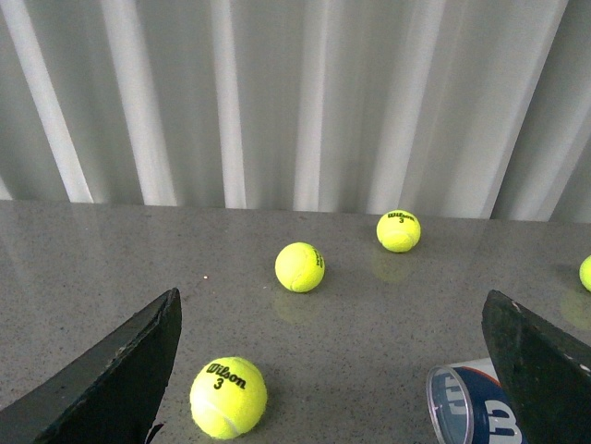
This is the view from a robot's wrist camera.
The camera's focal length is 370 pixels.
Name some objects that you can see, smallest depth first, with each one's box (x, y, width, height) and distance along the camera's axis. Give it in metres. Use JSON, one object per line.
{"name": "yellow tennis ball", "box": [189, 357, 79, 82], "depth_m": 0.303}
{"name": "yellow tennis ball", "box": [275, 242, 50, 50], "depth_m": 0.474}
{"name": "yellow tennis ball", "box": [579, 256, 12, 35], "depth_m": 0.540}
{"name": "yellow tennis ball", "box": [377, 210, 44, 43], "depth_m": 0.569}

